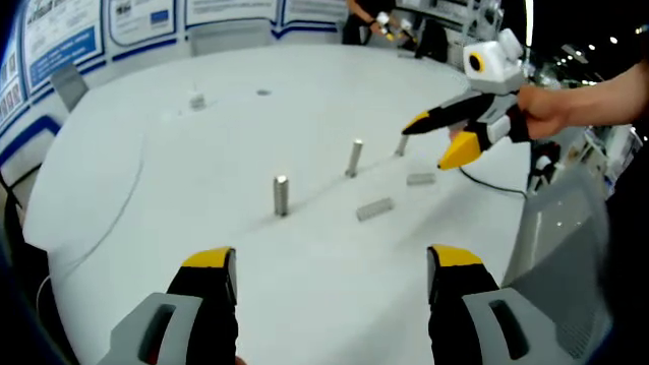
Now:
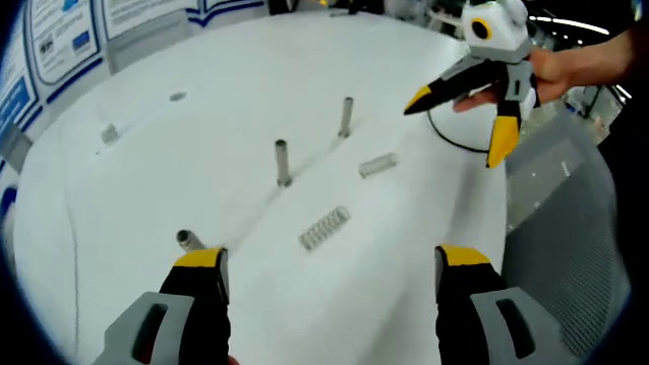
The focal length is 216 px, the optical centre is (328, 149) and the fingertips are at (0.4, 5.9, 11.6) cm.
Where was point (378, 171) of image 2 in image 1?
[421, 183]
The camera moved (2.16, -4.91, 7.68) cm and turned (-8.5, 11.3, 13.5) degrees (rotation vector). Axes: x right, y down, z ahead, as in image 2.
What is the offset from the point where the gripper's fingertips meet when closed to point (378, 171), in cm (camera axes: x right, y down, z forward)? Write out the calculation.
In image 1: (421, 183)
Lens distortion: small
With the camera's turn undone = (421, 183) rotated by (8.5, -11.3, -13.5) degrees = (375, 134)
Shift in y = 134 - 171 = -37 px
Pixels from centre = 134 - 149 = -15 px
Depth = (focal length × move down - pixels from centre × move ahead) / shift = (216 × (-4.91) - (-15) × 7.68) / (-37) = (-1060.56 - (-115.2)) / (-37) = -945.36 / (-37) = 25.6 cm
Right of the camera ≈ 6.1 cm
Down from the camera ≈ 2.7 cm
From the fingertips = (right, down, depth) - fingertips = (6.1, 2.7, 25.6) - (0.4, 5.9, 11.6) = (5.7, -3.2, 14.0) cm
Between the fingers? no
